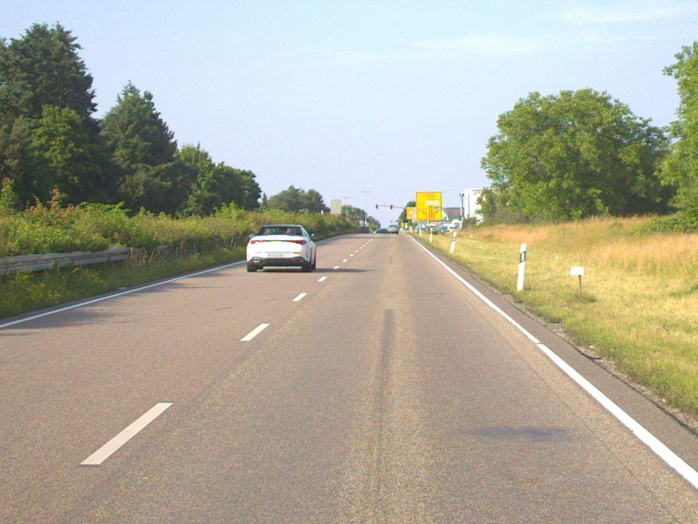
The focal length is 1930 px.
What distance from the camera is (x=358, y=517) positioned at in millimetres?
9990

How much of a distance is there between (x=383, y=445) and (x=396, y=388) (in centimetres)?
446

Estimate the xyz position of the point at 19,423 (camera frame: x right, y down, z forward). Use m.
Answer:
(-2.44, 1.19, 14.41)

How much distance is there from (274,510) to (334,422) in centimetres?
441

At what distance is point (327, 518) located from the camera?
9.87 m

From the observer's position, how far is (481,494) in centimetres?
1089

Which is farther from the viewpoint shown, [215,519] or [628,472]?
[628,472]

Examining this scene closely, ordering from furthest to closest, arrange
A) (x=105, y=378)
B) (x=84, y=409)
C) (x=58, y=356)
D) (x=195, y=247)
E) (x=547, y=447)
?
(x=195, y=247) → (x=58, y=356) → (x=105, y=378) → (x=84, y=409) → (x=547, y=447)

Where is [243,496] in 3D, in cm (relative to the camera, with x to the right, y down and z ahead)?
(-58, 129, 1075)

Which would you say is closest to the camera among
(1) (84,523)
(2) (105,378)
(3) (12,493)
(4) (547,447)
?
(1) (84,523)

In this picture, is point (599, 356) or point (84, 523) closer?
point (84, 523)

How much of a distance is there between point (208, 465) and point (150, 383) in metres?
5.91

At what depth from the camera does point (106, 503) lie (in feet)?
33.7

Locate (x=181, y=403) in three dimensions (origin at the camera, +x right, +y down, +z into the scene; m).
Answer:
(-1.38, 1.15, 15.99)

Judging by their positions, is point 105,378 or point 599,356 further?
point 599,356

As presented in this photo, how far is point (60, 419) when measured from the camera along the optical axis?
14.8m

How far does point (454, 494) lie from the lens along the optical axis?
10867 millimetres

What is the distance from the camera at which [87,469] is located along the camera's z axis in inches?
464

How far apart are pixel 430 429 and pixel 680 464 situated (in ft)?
8.30

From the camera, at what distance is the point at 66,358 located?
21.0 m

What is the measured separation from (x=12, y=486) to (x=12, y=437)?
2361 mm

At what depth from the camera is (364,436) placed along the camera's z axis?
13699mm

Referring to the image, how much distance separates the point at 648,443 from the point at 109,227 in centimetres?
3599
